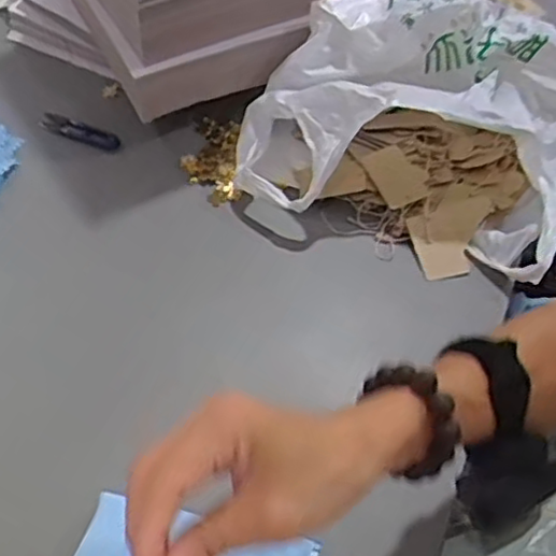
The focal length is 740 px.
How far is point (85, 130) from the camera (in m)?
0.775
